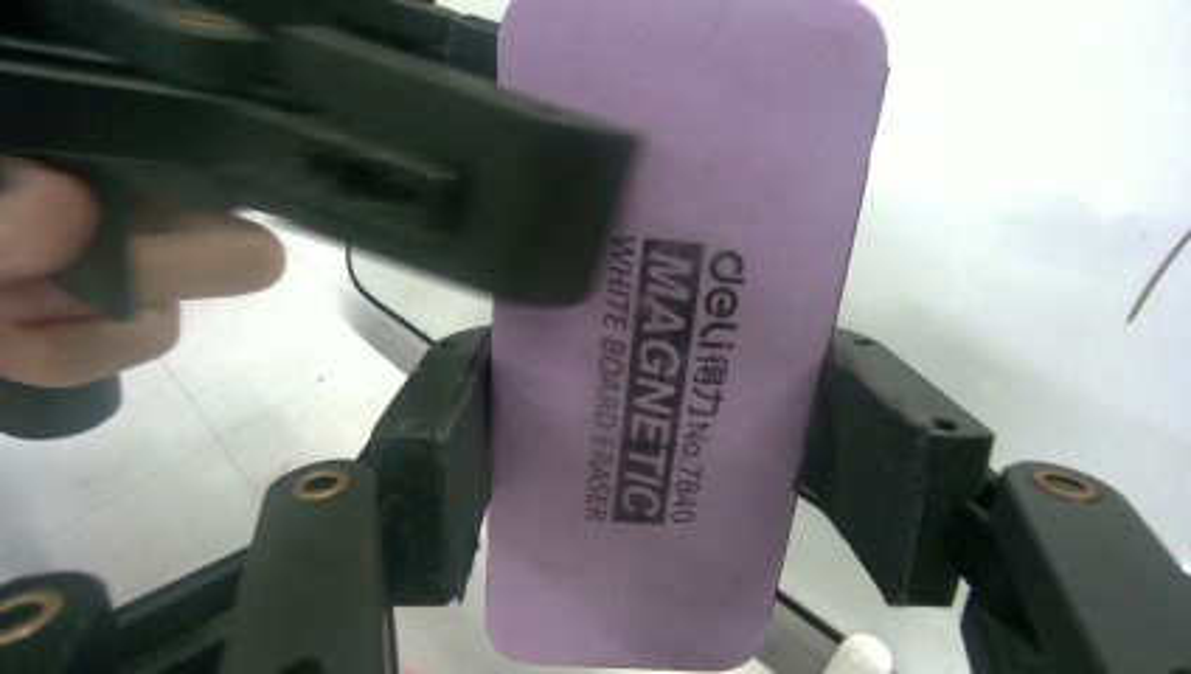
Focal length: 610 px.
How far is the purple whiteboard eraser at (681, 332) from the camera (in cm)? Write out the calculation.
True size ≈ 4.5 cm
Edge pixels: (495, 327), (827, 337)
Size in pixels = √((827 - 495)² + (337 - 327)²) = 332 px
Depth = focal length × true size / size in pixels = 610 × 4.5 / 332 = 8.3 cm
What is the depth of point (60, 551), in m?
0.230
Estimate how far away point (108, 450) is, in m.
0.267
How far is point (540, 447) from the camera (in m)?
0.085
